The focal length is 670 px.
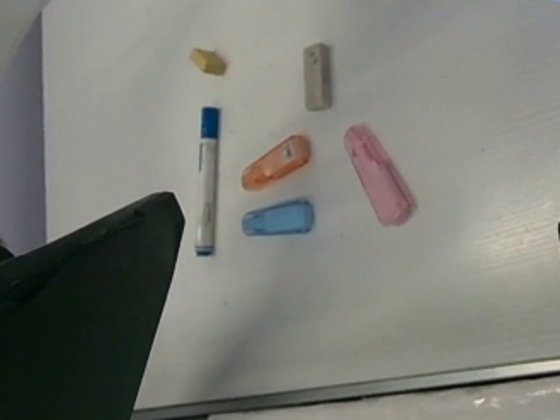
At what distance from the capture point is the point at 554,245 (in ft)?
1.282

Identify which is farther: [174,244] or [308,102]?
[308,102]

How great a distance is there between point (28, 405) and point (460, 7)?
0.414 meters

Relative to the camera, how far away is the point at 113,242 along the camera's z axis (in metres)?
0.125

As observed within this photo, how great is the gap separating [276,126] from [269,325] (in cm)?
17.2

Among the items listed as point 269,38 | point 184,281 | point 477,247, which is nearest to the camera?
point 477,247

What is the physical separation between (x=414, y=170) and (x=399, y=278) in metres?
0.078

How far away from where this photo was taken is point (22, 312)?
0.098m

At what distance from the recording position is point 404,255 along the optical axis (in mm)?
482

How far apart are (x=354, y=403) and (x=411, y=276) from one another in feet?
0.352

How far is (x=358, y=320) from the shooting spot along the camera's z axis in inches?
20.36

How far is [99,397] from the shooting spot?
0.122 metres

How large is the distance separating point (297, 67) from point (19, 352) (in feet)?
1.653

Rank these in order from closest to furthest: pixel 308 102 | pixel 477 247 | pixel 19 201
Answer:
pixel 477 247, pixel 308 102, pixel 19 201

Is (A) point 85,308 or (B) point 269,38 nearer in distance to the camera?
(A) point 85,308

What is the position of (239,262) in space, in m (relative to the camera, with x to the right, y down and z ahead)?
(-0.035, 0.047, 0.634)

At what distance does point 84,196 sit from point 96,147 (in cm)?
6.5

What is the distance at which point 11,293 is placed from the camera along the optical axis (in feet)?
0.324

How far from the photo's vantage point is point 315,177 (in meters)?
0.556

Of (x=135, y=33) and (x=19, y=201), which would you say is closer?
(x=135, y=33)

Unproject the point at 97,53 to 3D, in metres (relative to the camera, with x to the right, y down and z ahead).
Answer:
(-0.229, -0.201, 0.880)

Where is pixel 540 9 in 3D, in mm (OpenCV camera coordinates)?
(165, -127, 396)

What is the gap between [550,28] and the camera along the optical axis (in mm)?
391
